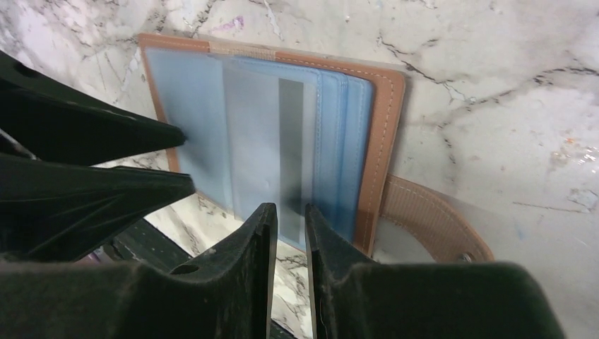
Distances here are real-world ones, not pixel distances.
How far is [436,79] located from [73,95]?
6.53 inches

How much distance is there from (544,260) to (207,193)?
0.183m

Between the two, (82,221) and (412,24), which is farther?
(82,221)

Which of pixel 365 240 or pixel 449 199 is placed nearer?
pixel 449 199

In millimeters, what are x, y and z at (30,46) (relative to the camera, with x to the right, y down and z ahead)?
(-285, -131, 318)

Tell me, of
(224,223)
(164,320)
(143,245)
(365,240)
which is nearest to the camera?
(164,320)

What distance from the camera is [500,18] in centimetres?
8.8

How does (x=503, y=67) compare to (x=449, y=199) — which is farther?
(x=449, y=199)

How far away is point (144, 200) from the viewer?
0.162 meters

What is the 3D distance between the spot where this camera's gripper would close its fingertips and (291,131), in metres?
0.038

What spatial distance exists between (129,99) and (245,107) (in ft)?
0.431

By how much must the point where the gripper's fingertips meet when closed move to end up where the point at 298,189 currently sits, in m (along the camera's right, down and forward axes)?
(0.004, -0.010, 0.003)

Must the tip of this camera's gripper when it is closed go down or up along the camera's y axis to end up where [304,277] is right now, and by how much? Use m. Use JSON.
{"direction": "down", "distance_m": 0.046}

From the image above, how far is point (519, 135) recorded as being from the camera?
9.5 cm

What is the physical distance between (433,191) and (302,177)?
0.193ft

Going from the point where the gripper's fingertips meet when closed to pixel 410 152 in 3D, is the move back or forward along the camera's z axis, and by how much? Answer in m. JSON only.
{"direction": "back", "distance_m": 0.031}

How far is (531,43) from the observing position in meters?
0.085

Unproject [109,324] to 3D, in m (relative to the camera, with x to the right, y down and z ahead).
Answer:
(-0.019, 0.015, 0.030)

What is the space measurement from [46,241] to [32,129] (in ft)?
0.179

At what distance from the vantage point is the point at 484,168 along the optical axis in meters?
0.104

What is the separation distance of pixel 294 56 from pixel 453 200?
8.7 centimetres

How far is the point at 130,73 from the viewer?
21.8cm

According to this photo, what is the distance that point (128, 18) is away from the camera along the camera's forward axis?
0.196m

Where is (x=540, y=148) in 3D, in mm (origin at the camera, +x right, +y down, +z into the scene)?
(73, -7, 93)

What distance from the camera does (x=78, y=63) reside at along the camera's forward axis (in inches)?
10.39

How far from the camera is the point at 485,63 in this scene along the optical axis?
93 millimetres

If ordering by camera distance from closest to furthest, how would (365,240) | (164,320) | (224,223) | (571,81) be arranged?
1. (164,320)
2. (571,81)
3. (365,240)
4. (224,223)
